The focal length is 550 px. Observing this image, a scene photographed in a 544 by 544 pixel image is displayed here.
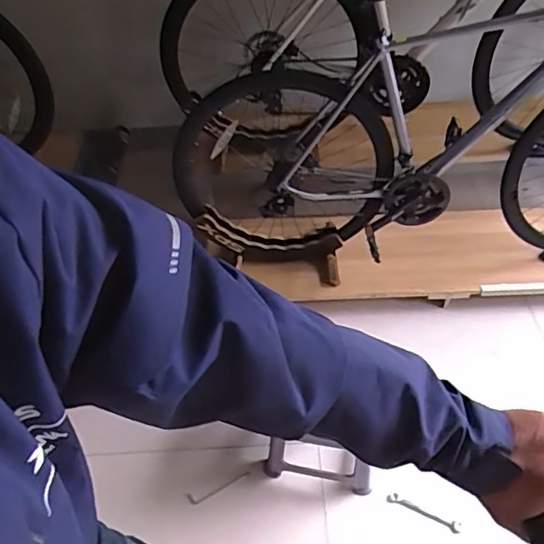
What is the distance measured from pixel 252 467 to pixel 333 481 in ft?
0.729

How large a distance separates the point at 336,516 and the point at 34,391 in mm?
1288

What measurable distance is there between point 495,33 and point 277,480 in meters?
1.296

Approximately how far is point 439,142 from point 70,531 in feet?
7.198

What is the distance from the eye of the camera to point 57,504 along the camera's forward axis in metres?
0.304

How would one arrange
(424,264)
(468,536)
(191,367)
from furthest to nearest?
(424,264)
(468,536)
(191,367)

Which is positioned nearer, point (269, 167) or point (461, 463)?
point (461, 463)

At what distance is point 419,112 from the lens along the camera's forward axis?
2.290m

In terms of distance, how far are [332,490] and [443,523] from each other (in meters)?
0.289

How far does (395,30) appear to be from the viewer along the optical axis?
1.709 m

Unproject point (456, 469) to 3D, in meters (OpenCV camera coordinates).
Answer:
(0.169, 0.181, 0.498)

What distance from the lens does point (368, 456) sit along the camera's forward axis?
0.471m

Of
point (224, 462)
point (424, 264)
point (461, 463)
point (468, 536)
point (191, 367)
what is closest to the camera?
point (191, 367)

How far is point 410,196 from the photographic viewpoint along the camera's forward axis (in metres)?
1.652

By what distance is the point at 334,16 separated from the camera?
1.620 meters

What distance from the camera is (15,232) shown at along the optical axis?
0.816ft

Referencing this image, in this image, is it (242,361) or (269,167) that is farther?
(269,167)

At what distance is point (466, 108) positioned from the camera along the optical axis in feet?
7.142

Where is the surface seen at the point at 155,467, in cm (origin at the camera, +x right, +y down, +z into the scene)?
(-32.0, 53.8, 149.9)

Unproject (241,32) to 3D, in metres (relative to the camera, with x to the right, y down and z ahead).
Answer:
(-0.095, -0.736, 1.696)

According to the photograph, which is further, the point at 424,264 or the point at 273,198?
the point at 424,264

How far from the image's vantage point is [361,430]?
1.471ft

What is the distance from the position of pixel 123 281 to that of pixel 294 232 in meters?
1.598
